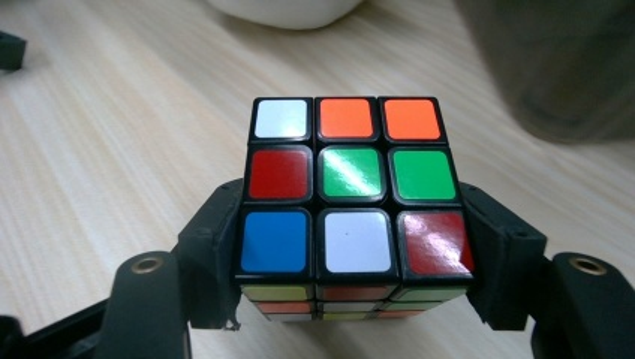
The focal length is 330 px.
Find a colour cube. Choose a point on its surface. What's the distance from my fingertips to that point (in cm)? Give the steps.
Where the fingertips would meet: at (342, 198), depth ≈ 11.2 cm
Colour cube: at (354, 252), depth ≈ 6.8 cm
Ahead = object depth − fingertip depth = 6.8 − 11.2 = -4.4 cm
Right of the fingertips ≈ -0.1 cm
Down from the fingertips ≈ 0.9 cm
Straight-line distance = √(ahead² + right² + down²) = √((-4.4)² + (-0.1)² + 0.9²) = 4.5 cm
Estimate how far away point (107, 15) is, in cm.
23.4
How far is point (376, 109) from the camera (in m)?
0.087
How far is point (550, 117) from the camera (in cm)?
15.3
